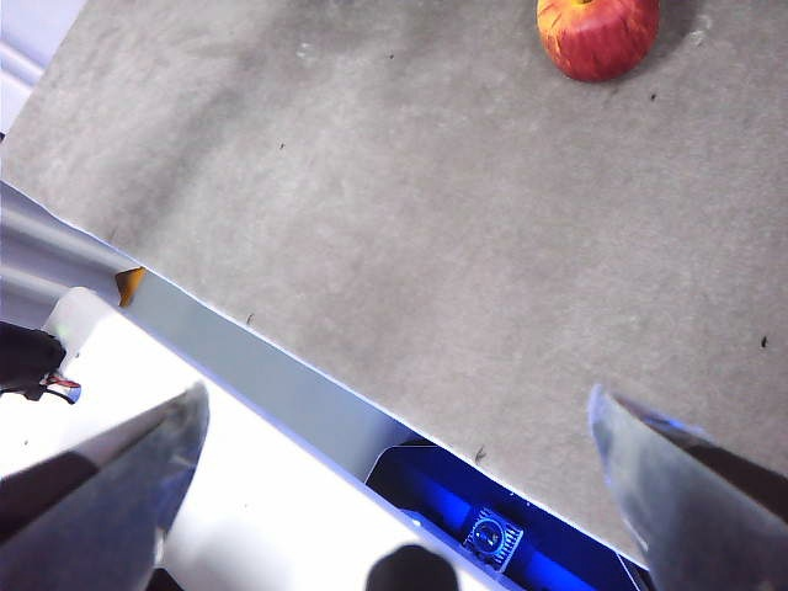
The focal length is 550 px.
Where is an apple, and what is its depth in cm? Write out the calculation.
Position in the image: (596, 36)
Endpoints: (541, 41), (654, 41)
Apparent size = 654 - 541 = 113 px
Actual size ≈ 6.7 cm
Distance = focal length · actual size / apparent size = 550 · 6.7 / 113 = 32.6 cm
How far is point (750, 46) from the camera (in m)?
0.34
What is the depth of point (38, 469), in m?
0.09
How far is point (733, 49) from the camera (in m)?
0.34
